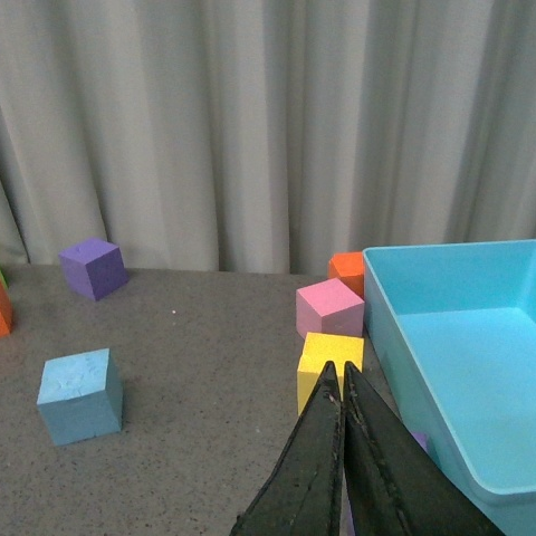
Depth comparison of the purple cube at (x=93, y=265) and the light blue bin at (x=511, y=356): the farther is the purple cube.
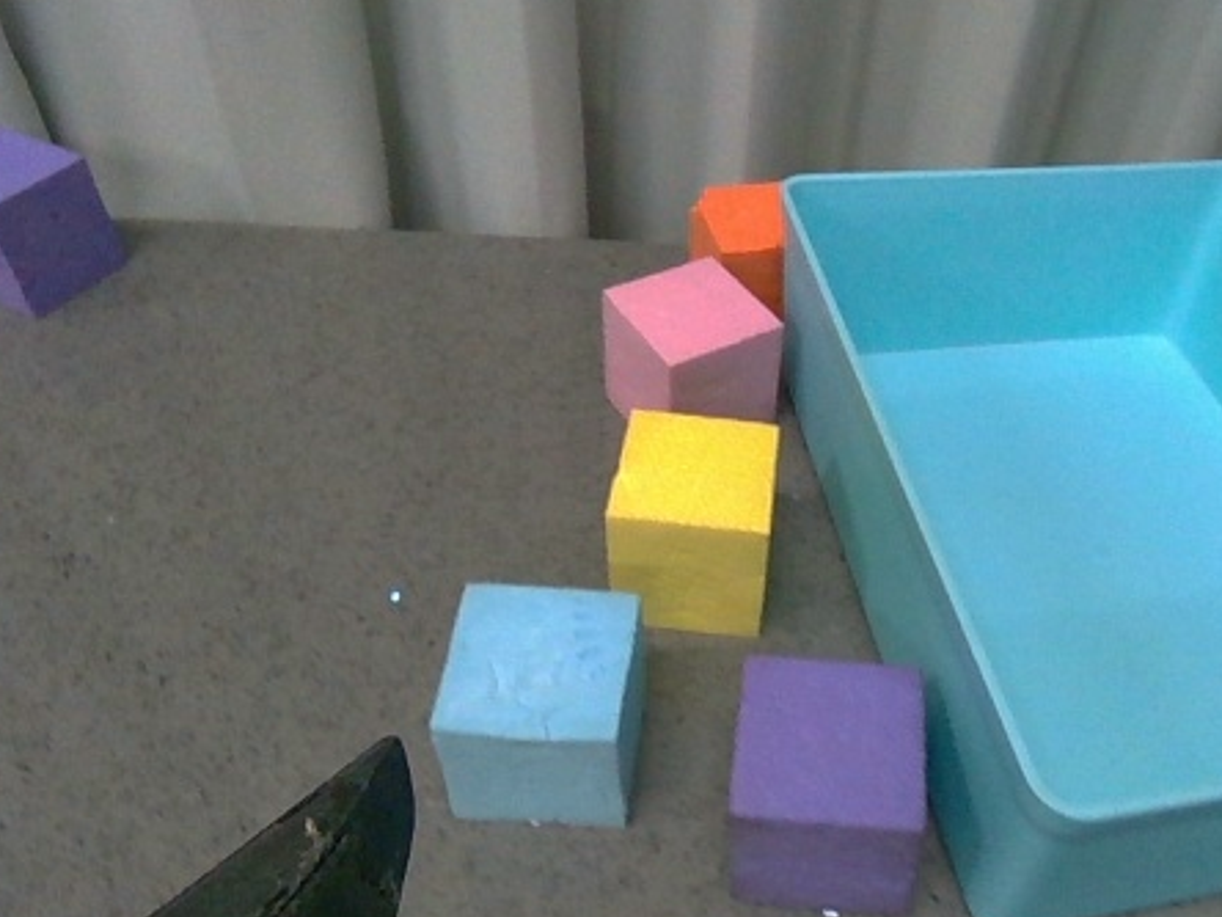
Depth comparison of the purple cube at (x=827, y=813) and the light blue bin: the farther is the light blue bin.
